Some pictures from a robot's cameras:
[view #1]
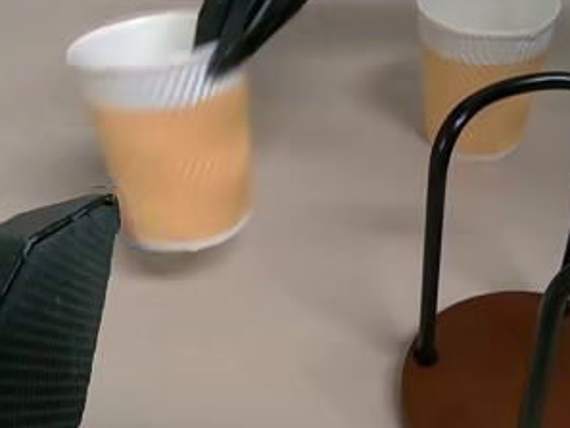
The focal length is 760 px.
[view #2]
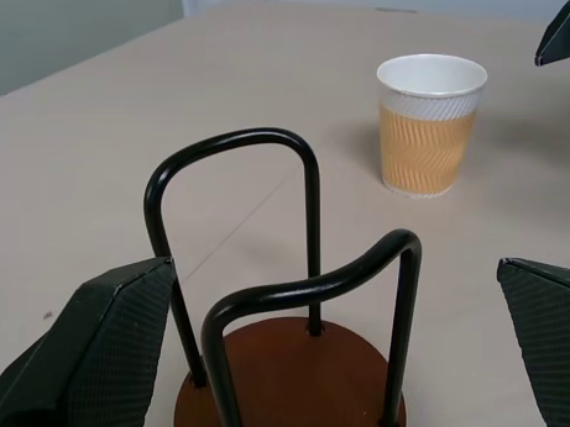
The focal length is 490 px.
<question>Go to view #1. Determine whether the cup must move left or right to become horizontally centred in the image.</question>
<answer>right</answer>
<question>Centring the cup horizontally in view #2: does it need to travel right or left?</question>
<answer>left</answer>
